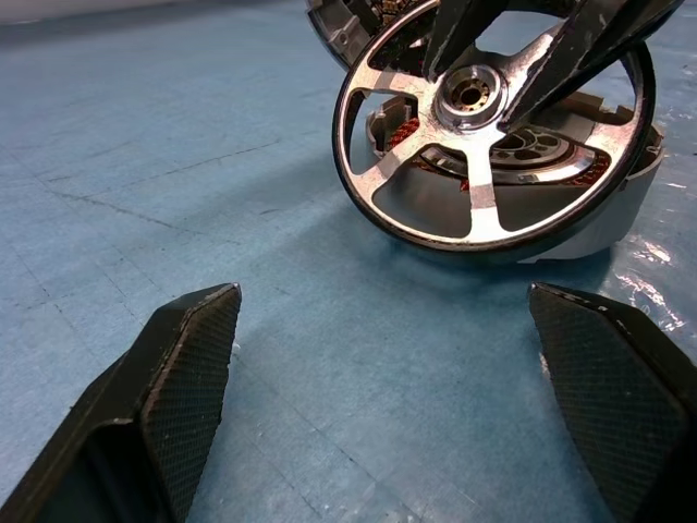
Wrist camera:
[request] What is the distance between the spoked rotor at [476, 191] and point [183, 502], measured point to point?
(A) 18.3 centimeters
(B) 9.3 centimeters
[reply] (B)
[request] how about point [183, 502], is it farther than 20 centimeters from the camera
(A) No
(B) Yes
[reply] (A)
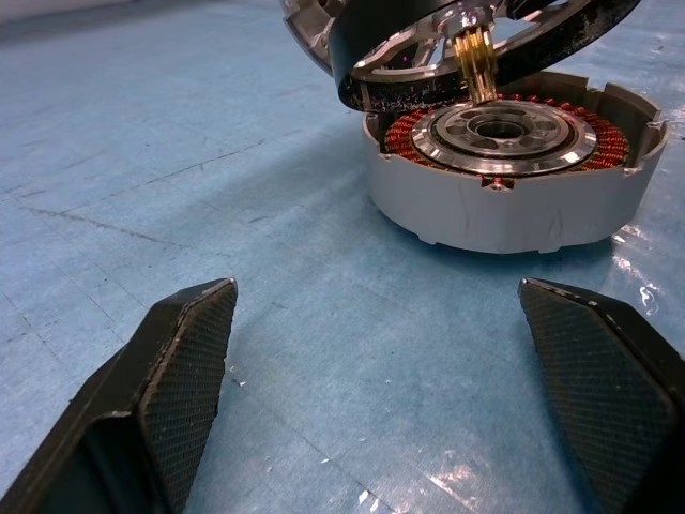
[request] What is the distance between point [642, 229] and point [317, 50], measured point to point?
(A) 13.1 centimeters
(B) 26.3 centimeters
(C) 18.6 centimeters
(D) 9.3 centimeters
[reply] (A)
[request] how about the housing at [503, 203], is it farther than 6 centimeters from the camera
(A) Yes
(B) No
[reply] (A)
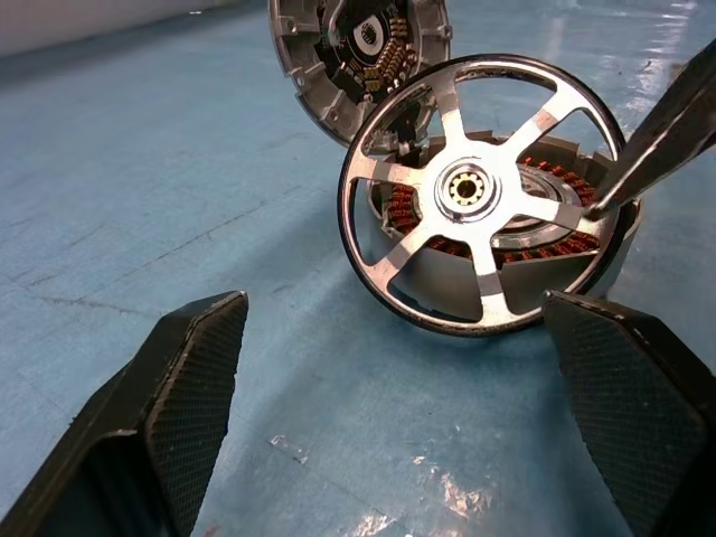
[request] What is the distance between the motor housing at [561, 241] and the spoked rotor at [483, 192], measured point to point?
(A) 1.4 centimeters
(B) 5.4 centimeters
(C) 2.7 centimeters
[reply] (C)
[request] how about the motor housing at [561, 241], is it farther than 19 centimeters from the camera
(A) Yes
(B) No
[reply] (B)
